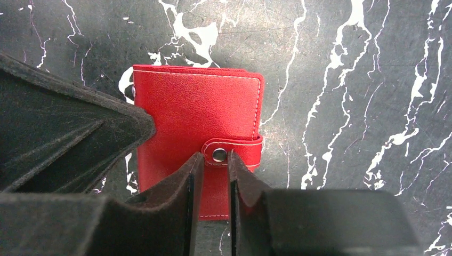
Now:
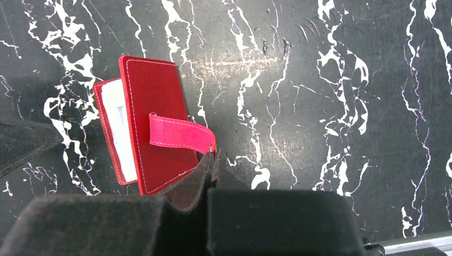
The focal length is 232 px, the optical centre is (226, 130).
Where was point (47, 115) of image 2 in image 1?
[122, 90]
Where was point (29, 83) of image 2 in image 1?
[110, 34]
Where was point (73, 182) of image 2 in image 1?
[127, 187]
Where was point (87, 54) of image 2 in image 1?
[214, 23]
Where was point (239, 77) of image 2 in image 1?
[392, 129]
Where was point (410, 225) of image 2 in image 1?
out of view
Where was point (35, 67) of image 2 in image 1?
[129, 13]
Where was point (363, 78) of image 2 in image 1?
out of view
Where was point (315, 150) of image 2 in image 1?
[423, 234]
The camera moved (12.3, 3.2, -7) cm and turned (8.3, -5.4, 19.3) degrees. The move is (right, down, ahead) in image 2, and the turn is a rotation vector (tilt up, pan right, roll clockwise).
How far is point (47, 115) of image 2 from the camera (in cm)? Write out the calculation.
Match in image 1: (122, 90)
Lens distortion: small
Without the rotation = (122, 90) rotated by (-8.3, 5.4, -19.3) degrees = (146, 156)
Disparity in x = 146 - 47 = 99 px
Pixels from centre = 146 - 226 = -80 px
Depth = (focal length * move right - pixels from centre * move ahead) / disparity = (232 * 12.3 - (-80) * (-7)) / 99 = (2853.6 - 560) / 99 = 2293.6 / 99 = 23.2 cm
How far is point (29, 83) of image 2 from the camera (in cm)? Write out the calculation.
Match in image 1: (110, 34)
Lens distortion: small
Without the rotation = (110, 34) rotated by (-8.3, 5.4, -19.3) degrees = (122, 110)
Disparity in x = 122 - 29 = 93 px
Pixels from centre = 122 - 226 = -104 px
Depth = (focal length * move right - pixels from centre * move ahead) / disparity = (232 * 12.3 - (-104) * (-7)) / 93 = (2853.6 - 728) / 93 = 2125.6 / 93 = 22.9 cm
